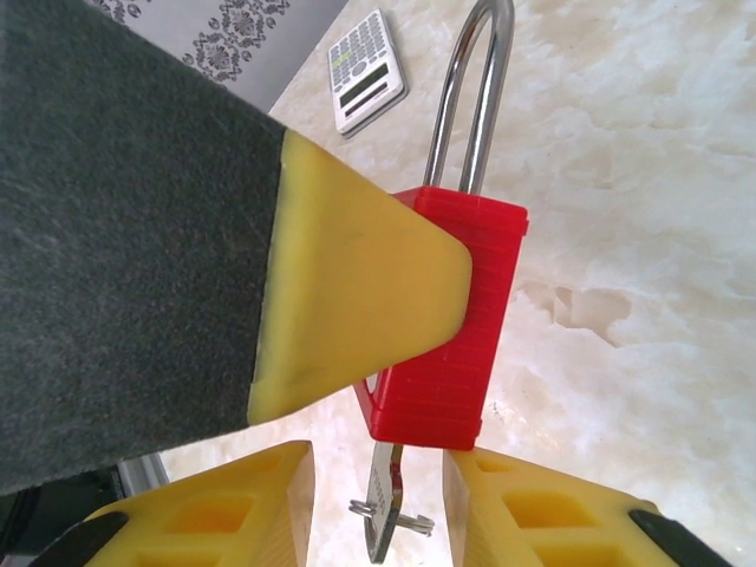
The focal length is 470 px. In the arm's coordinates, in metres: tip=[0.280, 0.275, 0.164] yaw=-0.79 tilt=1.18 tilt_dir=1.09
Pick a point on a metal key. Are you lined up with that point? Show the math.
Metal key: pixel (388, 509)
Spot straight below the gripper: (381, 463)
Error right in the image ≈ -0.004 m
Error up in the image ≈ -0.007 m
Image right, in the arm's axes = (cos(yaw), sin(yaw)) = (cos(-0.79), sin(-0.79)) = (0.704, -0.710)
Image up, in the arm's axes = (-sin(yaw), cos(yaw)) = (0.710, 0.704)
Move = error right × image right + error up × image up = -0.004 × (0.704, -0.710) + (-0.007) × (0.710, 0.704) = (-0.008, -0.002) m
Target = tip + move = (0.280, 0.275) + (-0.008, -0.002) = (0.272, 0.273) m
Distance to move = √((-0.008)² + (-0.002)²) = 0.008 m
Lined up (within 0.02 m)? 0.008 < 0.02, so yes
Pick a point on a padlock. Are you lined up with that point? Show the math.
Padlock: pixel (473, 343)
Spot straight below the gripper: (381, 463)
Error right in the image ≈ 0.026 m
Error up in the image ≈ 0.015 m
Image right, in the arm's axes = (cos(yaw), sin(yaw)) = (cos(-0.79), sin(-0.79)) = (0.704, -0.710)
Image up, in the arm's axes = (-sin(yaw), cos(yaw)) = (0.710, 0.704)
Move = error right × image right + error up × image up = 0.026 × (0.704, -0.710) + 0.015 × (0.710, 0.704) = (0.029, -0.008) m
Target = tip + move = (0.280, 0.275) + (0.029, -0.008) = (0.309, 0.267) m
Distance to move = √(0.029² + (-0.008)²) = 0.030 m
Lined up (within 0.02 m)? 0.030 ≥ 0.02, so no
